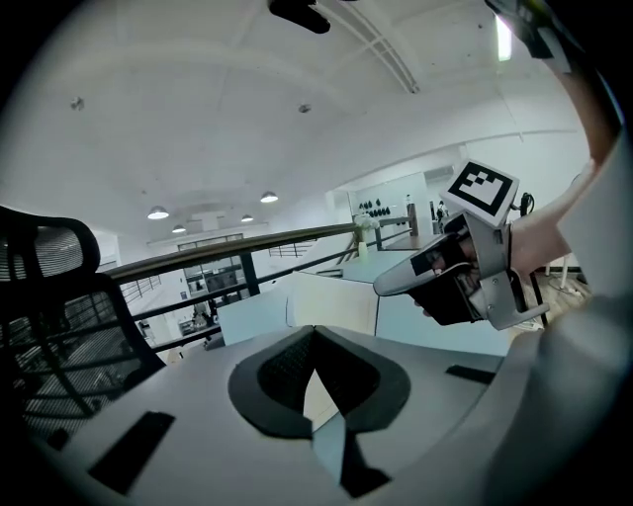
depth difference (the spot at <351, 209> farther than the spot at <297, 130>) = 1.8 metres
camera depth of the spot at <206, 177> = 3.6 metres
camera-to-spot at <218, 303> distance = 5.1 metres
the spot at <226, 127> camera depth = 2.3 metres
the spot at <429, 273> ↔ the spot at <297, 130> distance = 4.1 metres
